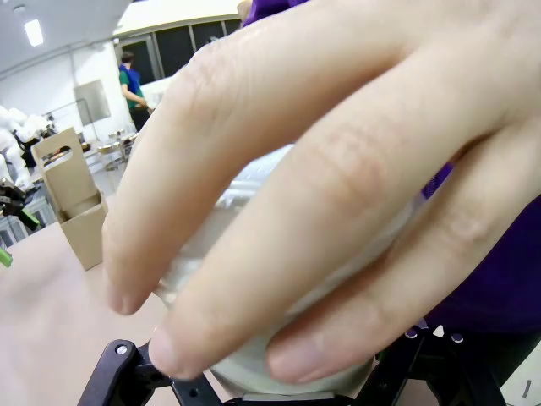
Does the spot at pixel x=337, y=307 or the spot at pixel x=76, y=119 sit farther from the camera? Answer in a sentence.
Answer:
Between the spot at pixel x=76, y=119 and the spot at pixel x=337, y=307, the one that lies farther from the camera is the spot at pixel x=76, y=119.
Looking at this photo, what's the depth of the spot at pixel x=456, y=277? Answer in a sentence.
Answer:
The distance between the lens and the spot at pixel x=456, y=277 is 0.06 metres.
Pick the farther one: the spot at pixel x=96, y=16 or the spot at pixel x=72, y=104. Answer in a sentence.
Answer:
As for the spot at pixel x=96, y=16 and the spot at pixel x=72, y=104, the farther away is the spot at pixel x=72, y=104.
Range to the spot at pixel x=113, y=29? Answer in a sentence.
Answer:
From the viewpoint of this photo, the spot at pixel x=113, y=29 is 4.49 metres away.
